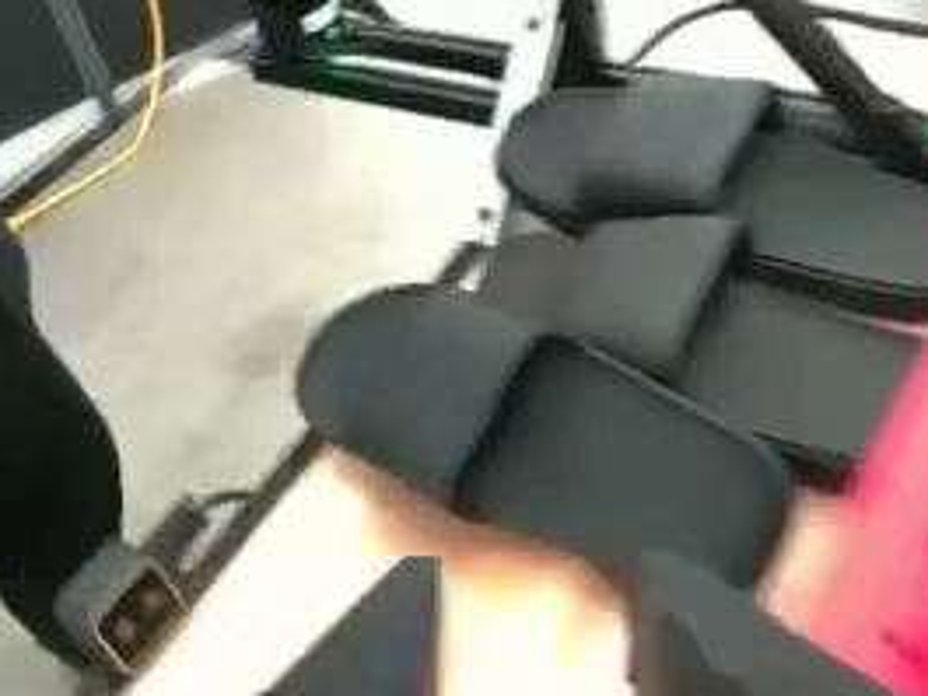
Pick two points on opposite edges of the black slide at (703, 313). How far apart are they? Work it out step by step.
Real size ≈ 17.3 cm
Edge pixels: (572, 239), (883, 414)
Size in pixels = √((883 − 572)² + (414 − 239)²) = 357 px
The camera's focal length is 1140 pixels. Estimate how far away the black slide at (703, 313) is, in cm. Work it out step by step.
Distance from the camera = focal length × real size ÷ size in pixels = 1140 × 17.3 ÷ 357 = 55.2 cm
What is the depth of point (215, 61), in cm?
270.3
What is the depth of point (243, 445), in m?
1.797
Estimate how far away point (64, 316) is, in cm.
213.9
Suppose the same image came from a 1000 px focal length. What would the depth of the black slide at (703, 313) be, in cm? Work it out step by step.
Distance from the camera = focal length × real size ÷ size in pixels = 1000 × 17.3 ÷ 357 = 48.5 cm
